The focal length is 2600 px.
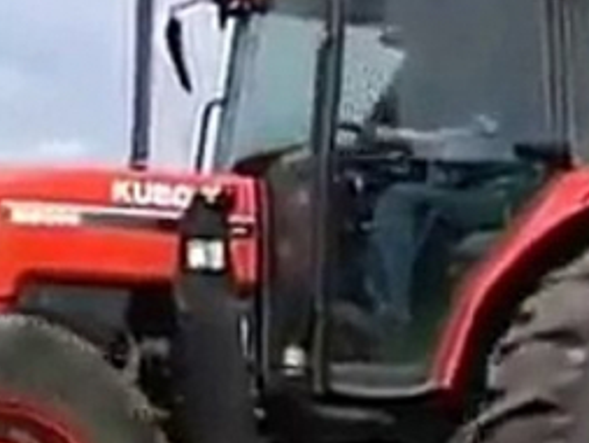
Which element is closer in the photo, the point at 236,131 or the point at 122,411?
the point at 122,411

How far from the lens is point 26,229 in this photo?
7.49 meters

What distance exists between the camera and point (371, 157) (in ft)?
25.2

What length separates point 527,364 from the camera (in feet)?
24.4

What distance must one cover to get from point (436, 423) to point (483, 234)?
580mm

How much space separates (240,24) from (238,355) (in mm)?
1433

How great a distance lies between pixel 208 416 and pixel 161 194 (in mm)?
672

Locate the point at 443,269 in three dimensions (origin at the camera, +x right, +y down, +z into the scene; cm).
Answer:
(44, 14, 772)

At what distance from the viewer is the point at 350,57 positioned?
25.3 feet

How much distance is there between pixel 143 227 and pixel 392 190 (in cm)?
74

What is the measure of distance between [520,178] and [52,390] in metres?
1.69

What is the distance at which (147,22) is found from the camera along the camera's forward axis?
790 centimetres

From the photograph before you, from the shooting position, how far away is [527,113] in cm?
784

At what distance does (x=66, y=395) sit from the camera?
693 centimetres

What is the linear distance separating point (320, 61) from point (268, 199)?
0.47 m

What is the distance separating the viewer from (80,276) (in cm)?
754

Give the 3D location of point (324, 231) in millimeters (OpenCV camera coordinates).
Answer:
(89, 31, 7619)

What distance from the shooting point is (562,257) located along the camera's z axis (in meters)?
7.77

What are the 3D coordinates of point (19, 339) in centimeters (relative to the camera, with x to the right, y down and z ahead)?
(-73, 31, 691)
